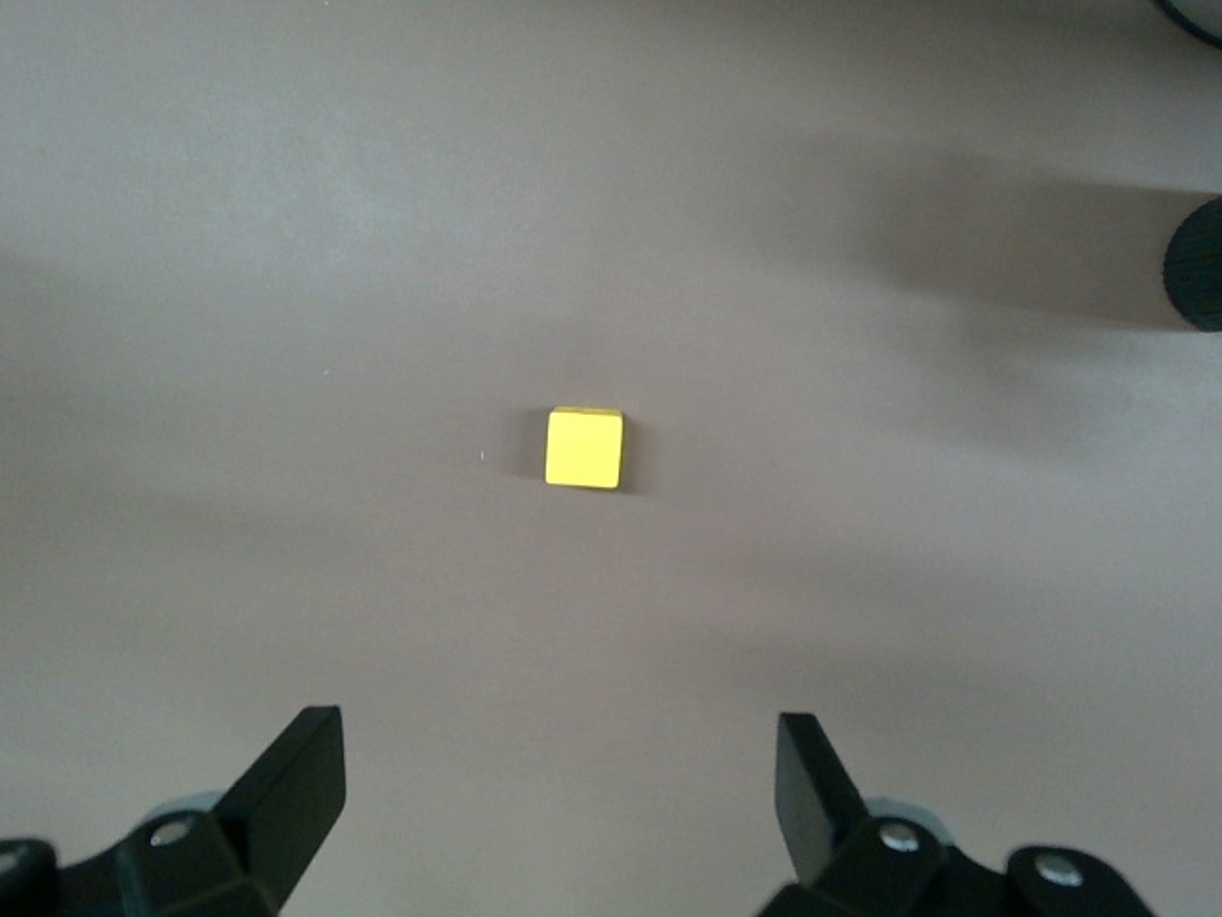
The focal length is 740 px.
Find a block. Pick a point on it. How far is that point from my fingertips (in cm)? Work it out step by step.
Where the fingertips would meet: pixel (567, 730), depth ≈ 16.4 cm
Block: pixel (583, 447), depth ≈ 49.8 cm
Ahead = object depth − fingertip depth = 49.8 − 16.4 = 33.4 cm
Right of the fingertips ≈ -1.1 cm
Down from the fingertips ≈ -6.9 cm
Distance = √(ahead² + right² + down²) = √(33.4² + (-1.1)² + (-6.9)²) = 34.1 cm
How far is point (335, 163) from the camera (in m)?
0.523
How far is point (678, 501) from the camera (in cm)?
55.4
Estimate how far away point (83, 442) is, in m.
0.557
